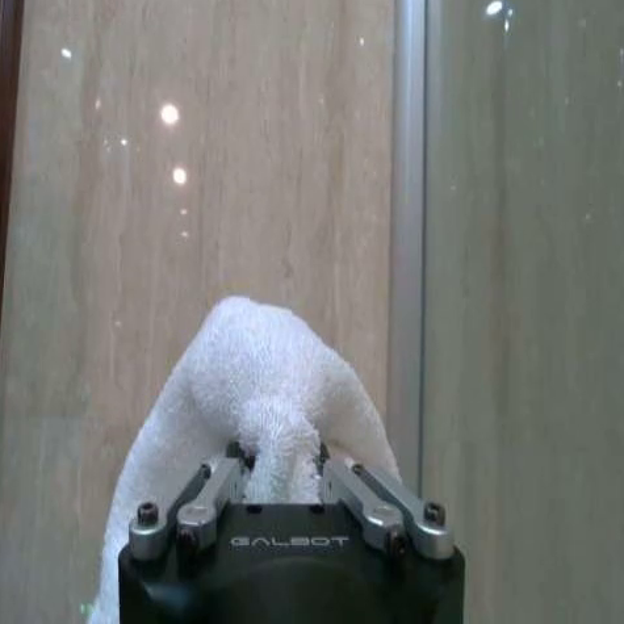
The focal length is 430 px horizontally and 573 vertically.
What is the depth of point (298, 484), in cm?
16.9
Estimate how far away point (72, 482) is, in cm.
52.2
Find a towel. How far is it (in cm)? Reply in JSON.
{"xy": [256, 381], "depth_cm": 18.9}
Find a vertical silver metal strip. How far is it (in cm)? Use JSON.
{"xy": [409, 95], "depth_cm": 59.2}
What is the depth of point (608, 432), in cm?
61.8
